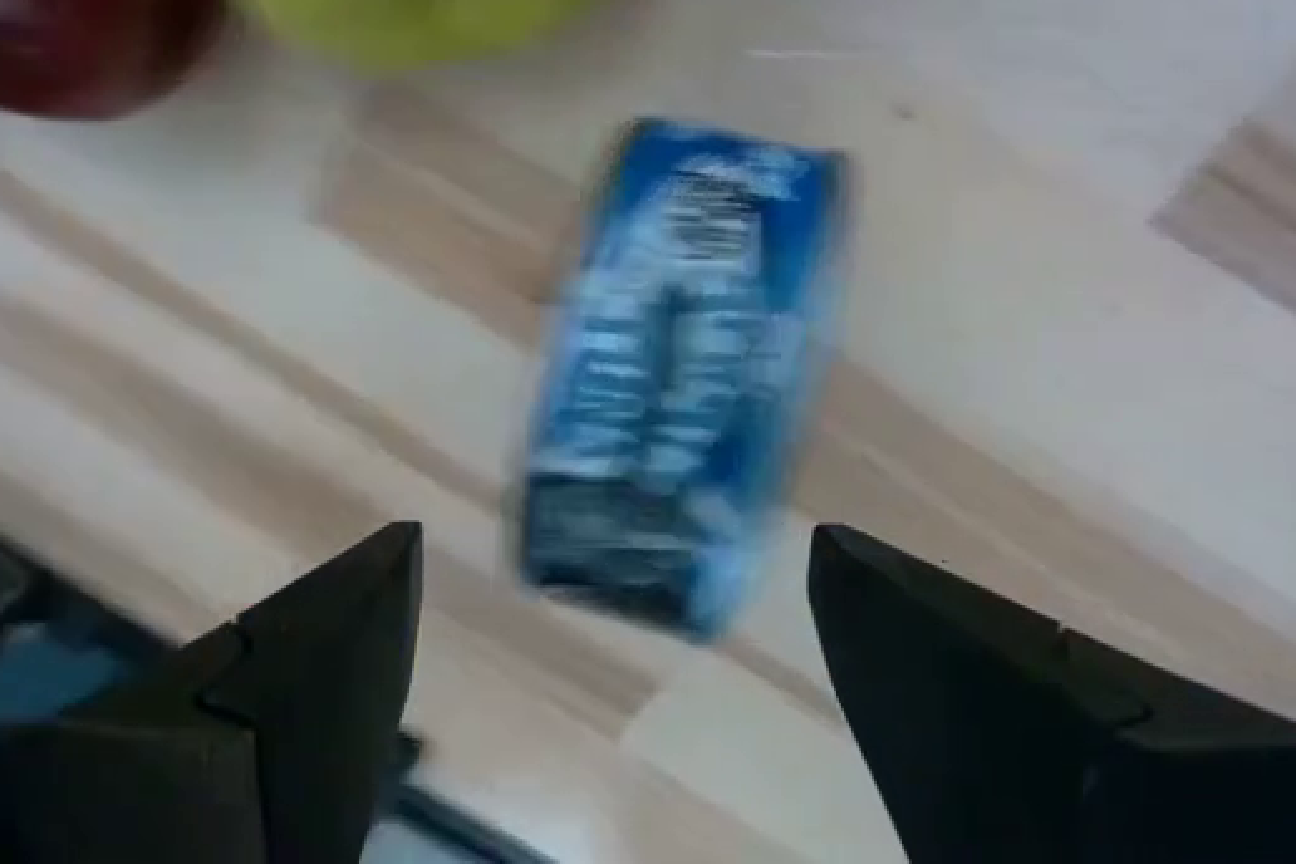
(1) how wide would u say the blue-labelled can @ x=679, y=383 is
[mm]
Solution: 34 mm wide.
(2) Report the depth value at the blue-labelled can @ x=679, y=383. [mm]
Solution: Approximately 102 mm.
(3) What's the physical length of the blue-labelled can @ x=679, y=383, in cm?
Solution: Roughly 7.0 cm at its longest.
